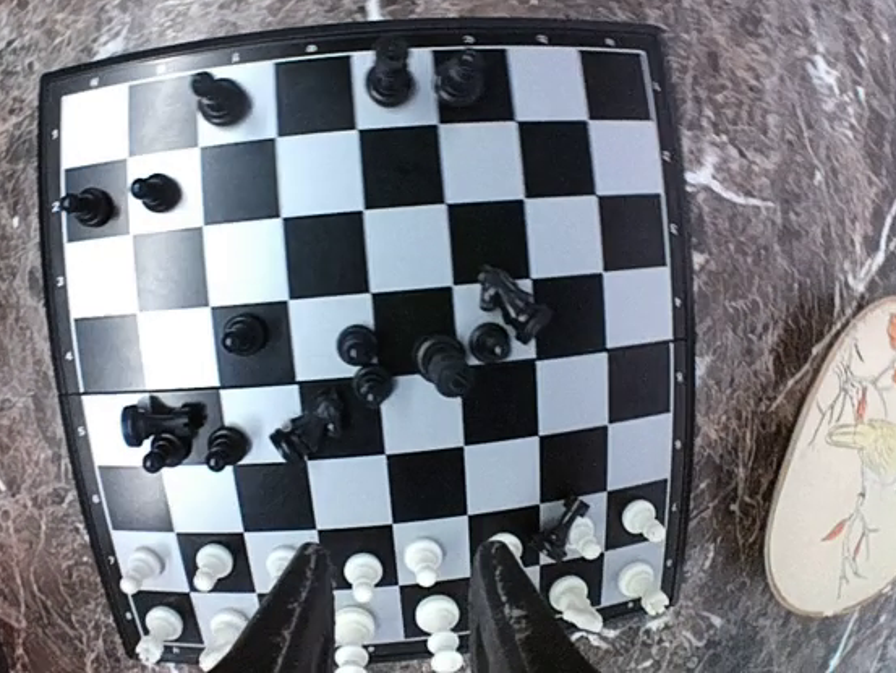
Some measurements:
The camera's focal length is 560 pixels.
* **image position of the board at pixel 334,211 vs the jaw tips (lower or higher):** higher
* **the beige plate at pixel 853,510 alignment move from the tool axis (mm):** right 275, down 140
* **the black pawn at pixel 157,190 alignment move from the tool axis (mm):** left 93, up 35
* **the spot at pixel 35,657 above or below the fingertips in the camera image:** below
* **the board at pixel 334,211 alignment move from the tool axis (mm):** left 26, up 22
